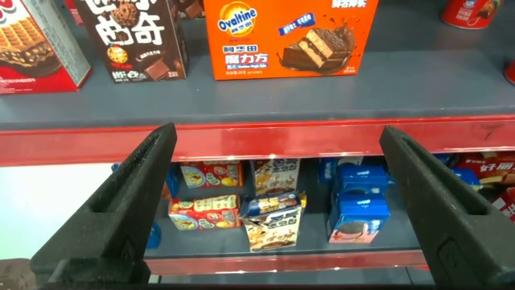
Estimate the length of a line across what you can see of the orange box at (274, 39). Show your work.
Real size ~ 17.0 cm
Edges: (208, 39), (366, 39)
Size in the image = 366 - 208 = 158 px
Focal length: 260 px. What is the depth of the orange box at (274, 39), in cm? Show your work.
Depth = focal length * real size / size in the image = 260 * 17.0 / 158 = 28.0 cm
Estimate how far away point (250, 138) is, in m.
0.279
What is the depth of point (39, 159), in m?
0.288
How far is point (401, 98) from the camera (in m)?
0.292
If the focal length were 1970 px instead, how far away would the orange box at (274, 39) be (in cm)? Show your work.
Depth = focal length * real size / size in the image = 1970 * 17.0 / 158 = 212.0 cm
